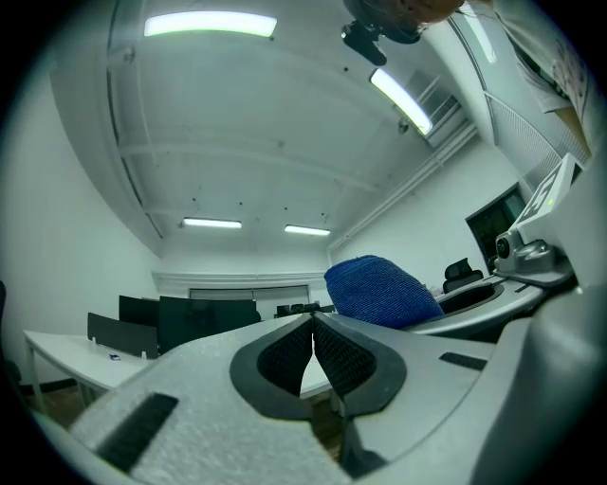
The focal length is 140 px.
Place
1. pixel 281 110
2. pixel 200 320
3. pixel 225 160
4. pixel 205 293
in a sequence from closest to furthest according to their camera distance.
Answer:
1. pixel 200 320
2. pixel 281 110
3. pixel 225 160
4. pixel 205 293

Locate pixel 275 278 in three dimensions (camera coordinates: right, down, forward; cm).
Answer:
(-89.1, 97.7, 377.6)

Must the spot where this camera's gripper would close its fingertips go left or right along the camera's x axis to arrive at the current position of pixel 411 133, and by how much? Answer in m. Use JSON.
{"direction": "right", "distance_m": 1.883}

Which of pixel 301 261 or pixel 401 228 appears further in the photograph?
pixel 301 261

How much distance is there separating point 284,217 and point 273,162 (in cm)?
158.8

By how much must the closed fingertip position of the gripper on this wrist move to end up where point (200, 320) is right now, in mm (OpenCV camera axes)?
(-637, 407, 550)

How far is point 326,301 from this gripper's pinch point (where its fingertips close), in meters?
4.606

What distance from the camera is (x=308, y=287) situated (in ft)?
14.460

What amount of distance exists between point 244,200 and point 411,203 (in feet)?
11.751

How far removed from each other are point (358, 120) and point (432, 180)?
5.975ft

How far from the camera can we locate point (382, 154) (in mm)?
2350

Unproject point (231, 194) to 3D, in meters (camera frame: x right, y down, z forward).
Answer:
(-1.601, -1.000, 2.716)

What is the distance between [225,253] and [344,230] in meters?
3.556

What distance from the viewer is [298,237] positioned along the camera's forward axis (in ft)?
14.535

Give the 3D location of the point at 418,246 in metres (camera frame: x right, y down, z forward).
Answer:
(2.181, 0.090, 2.428)

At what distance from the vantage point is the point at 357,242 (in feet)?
12.516

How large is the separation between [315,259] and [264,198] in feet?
8.150

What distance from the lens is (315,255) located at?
4.624m

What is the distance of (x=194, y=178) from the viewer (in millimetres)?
2152

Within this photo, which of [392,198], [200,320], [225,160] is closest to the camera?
[200,320]

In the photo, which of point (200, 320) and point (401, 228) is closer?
point (200, 320)

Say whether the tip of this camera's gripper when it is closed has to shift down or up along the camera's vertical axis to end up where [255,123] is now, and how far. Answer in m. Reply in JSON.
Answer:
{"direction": "up", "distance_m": 1.781}

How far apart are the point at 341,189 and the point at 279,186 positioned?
1.387 metres

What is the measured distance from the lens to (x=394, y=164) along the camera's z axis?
253.4cm

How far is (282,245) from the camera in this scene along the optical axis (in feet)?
14.269

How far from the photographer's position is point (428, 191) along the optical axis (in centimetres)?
225.7

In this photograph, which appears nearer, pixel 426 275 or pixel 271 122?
pixel 271 122
